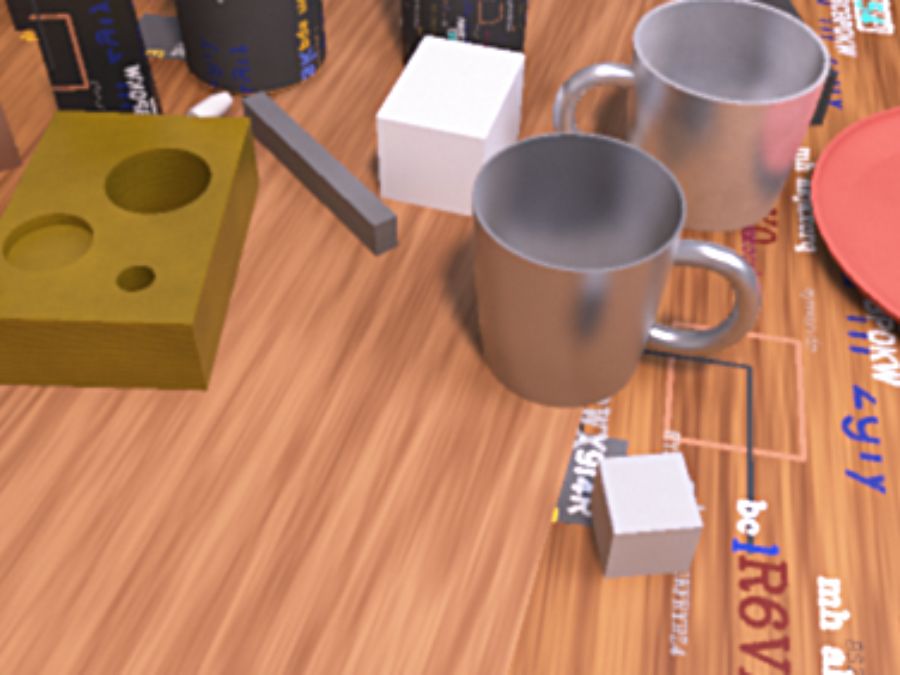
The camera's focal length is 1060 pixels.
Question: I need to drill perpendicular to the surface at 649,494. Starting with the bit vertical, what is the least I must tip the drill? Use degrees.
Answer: 0

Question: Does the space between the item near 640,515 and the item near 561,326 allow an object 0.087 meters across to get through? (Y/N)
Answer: N

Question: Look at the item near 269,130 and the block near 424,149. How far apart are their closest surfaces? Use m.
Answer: 0.013

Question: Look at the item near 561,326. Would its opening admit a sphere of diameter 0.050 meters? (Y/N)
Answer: Y

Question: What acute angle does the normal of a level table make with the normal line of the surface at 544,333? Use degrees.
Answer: 86

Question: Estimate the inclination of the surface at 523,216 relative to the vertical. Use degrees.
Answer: 4

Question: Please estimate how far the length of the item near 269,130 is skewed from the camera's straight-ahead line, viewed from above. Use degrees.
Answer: 38

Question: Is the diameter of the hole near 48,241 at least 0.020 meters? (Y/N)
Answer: Y

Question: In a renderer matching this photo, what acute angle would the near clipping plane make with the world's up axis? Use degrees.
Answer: 48

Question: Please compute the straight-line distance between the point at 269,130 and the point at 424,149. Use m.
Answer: 0.085

